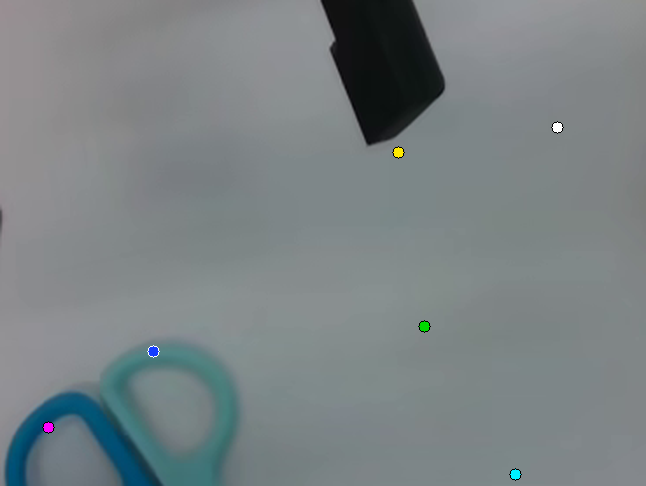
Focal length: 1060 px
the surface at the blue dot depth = 0.258 m.
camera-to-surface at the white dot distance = 0.282 m.
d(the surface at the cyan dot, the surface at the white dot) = 0.098 m.
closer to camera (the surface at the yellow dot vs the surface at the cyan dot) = The surface at the cyan dot.
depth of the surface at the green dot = 0.255 m.
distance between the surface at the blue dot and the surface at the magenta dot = 0.029 m.
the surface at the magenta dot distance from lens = 0.250 m.
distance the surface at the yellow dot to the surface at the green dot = 0.053 m.
